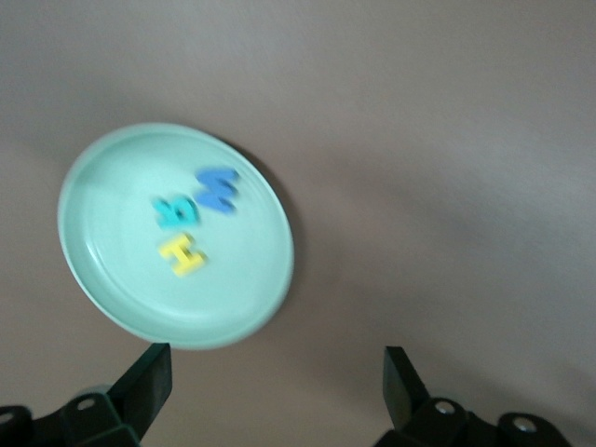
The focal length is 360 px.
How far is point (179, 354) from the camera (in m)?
0.372
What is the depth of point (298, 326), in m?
0.351
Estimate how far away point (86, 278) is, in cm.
32.4
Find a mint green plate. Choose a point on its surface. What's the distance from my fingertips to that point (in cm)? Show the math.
Where the fingertips would meet: pixel (278, 363), depth ≈ 16.4 cm
Mint green plate: pixel (131, 193), depth ≈ 31.4 cm
Forward = object depth - fingertip depth = 31.4 - 16.4 = 15.0 cm
Right of the fingertips ≈ -13.8 cm
Down from the fingertips ≈ -9.2 cm
Distance = √(forward² + right² + down²) = √(15.0² + (-13.8)² + (-9.2)²) = 22.4 cm
